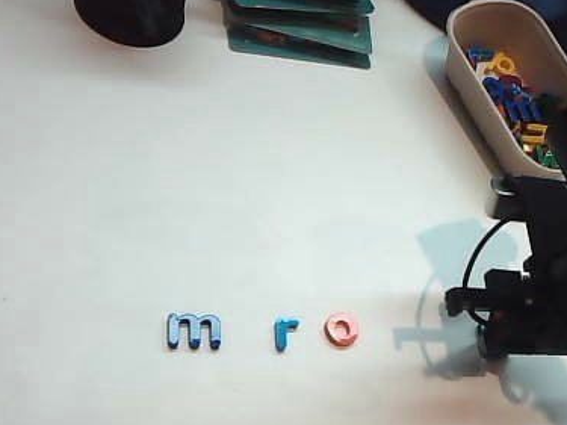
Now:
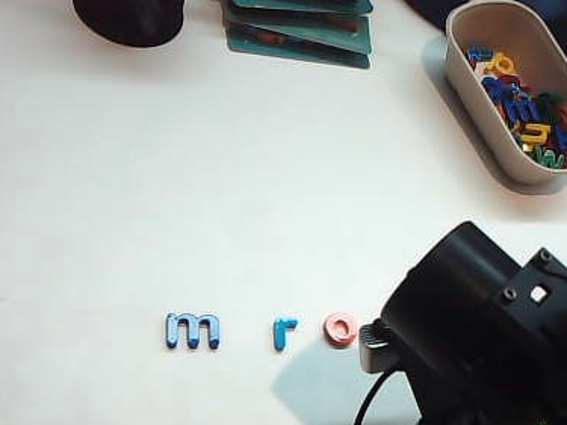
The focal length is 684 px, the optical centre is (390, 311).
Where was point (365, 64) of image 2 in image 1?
[365, 64]
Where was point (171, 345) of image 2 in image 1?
[172, 346]
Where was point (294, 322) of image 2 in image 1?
[295, 323]
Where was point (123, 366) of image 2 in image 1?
[123, 367]
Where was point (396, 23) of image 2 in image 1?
[397, 23]
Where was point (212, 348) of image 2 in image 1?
[213, 349]
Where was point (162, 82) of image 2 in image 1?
[163, 82]
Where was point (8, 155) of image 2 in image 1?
[8, 154]
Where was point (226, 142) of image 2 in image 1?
[226, 142]
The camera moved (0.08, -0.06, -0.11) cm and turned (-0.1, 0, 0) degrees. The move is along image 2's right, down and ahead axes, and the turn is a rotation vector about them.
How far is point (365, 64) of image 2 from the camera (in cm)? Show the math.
In image 1: (365, 64)
Lens distortion: small
Corrected for the turn = (365, 64) rotated by (0.1, 0, 0) degrees = (365, 63)
Parallax in y = 63 − 64 = -1 px, too small to triangulate
Estimated depth ≈ 63.8 cm
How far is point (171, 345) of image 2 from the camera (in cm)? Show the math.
In image 1: (172, 346)
Lens distortion: small
Corrected for the turn = (172, 346) rotated by (0.1, 0, 0) degrees = (172, 345)
Parallax in x = 172 − 171 = 1 px, too small to triangulate
Estimated depth ≈ 44.9 cm
